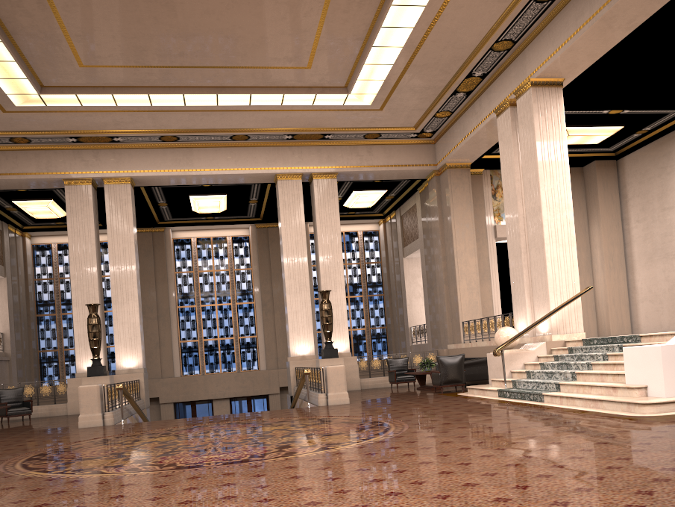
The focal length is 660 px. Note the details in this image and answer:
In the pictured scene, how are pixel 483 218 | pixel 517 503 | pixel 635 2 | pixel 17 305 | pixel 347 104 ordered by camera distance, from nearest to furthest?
1. pixel 517 503
2. pixel 635 2
3. pixel 347 104
4. pixel 483 218
5. pixel 17 305

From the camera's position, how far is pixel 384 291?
1058 inches

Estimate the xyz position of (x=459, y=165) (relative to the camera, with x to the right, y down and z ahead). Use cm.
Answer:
(356, -254, 1961)

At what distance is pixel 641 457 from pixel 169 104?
14036 mm

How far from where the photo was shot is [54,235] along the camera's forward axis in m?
25.1

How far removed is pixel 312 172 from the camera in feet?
63.7

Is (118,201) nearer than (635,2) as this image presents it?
No

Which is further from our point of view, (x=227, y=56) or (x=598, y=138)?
(x=598, y=138)

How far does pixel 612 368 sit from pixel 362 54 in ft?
28.1

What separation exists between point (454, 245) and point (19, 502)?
50.5 feet

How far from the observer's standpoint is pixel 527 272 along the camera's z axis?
14387 mm

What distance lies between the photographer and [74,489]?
221 inches

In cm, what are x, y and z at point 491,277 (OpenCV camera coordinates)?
(469, 73, 2002)

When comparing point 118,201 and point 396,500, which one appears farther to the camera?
point 118,201

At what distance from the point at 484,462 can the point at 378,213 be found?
21195 millimetres

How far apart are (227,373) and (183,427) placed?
44.7ft

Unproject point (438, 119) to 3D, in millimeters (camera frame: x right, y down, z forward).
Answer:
(2778, -3613, 18509)

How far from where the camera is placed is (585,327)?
66.4 feet

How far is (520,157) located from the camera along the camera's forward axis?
14806 millimetres

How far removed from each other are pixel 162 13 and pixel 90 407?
24.4ft

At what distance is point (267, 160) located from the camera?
19.2m

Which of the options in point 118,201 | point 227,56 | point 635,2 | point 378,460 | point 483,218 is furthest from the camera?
point 483,218

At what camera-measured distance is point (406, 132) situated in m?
19.3
